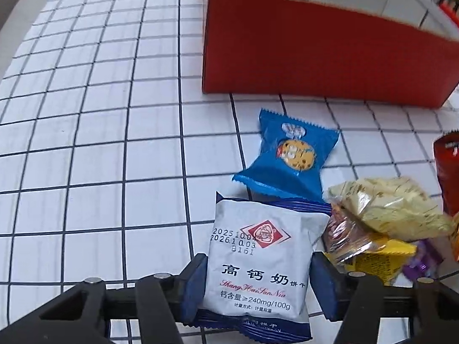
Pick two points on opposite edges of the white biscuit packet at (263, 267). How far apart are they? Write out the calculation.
Actual span ≈ 4.8 cm
Endpoints: (208, 259), (308, 274)
Apparent span = √((308 - 208)² + (274 - 259)²) = 101 px
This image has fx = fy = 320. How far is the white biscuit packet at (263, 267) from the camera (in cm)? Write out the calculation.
Depth = focal length · actual span / apparent span = 320 · 4.8 / 101 = 15.2 cm
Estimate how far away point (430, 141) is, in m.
0.307
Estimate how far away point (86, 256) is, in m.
0.192
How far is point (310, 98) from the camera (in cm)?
30.4
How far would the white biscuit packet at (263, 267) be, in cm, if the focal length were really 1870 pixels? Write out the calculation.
Depth = focal length · actual span / apparent span = 1870 · 4.8 / 101 = 88.9 cm
